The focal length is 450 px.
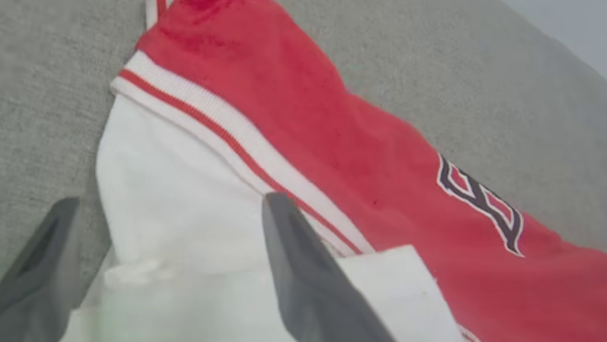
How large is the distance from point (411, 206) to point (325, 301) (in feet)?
0.499

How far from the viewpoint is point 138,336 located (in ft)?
0.385

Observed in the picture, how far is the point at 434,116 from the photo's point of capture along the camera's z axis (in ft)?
0.905

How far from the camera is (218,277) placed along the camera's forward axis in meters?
0.131

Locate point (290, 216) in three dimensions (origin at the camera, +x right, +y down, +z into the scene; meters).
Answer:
(-0.003, 0.009, 0.096)

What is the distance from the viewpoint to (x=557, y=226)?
1.008ft

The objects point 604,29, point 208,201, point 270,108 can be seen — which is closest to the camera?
point 208,201

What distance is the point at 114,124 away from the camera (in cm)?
14.5

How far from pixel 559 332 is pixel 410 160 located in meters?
0.119

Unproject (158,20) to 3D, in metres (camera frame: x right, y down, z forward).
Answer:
(-0.055, -0.058, 0.168)

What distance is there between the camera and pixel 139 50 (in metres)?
0.158

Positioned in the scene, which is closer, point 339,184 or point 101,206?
point 101,206

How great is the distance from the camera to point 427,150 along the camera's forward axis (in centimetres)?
24.1

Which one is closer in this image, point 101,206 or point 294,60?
point 101,206

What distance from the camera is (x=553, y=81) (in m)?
0.428

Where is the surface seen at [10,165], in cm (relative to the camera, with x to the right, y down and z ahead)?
(-8.8, -0.2, 12.2)

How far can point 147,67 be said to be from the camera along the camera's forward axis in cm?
15.7

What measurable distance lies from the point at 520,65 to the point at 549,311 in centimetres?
21.4

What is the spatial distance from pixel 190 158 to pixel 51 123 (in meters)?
0.049

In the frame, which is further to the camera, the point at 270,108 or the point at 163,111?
the point at 270,108

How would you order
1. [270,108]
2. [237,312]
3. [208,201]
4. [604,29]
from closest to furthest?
[237,312] → [208,201] → [270,108] → [604,29]

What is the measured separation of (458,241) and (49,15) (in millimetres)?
206

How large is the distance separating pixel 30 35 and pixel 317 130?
117 mm
